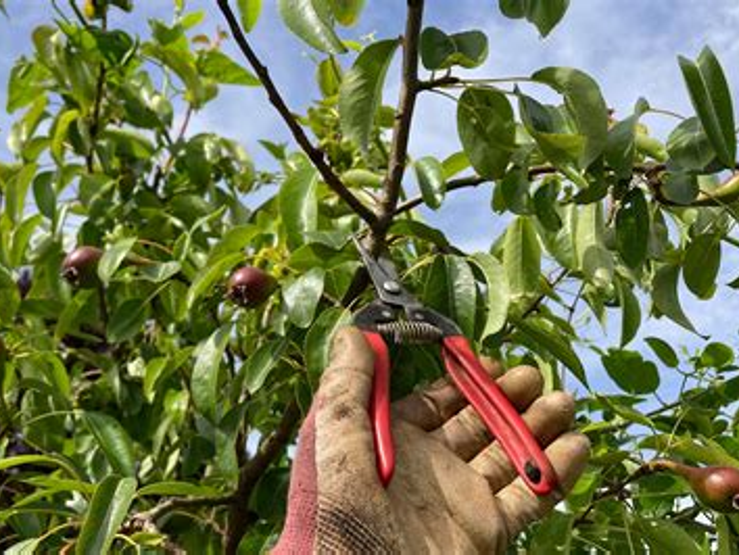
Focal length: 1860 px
longest extent of the pruning shears: 190 millimeters
the red shear handle at [499, 416] span across: 18 millimeters
width of the pruning shears in scene: 77 millimeters
the shear spring est. width: 12 millimeters
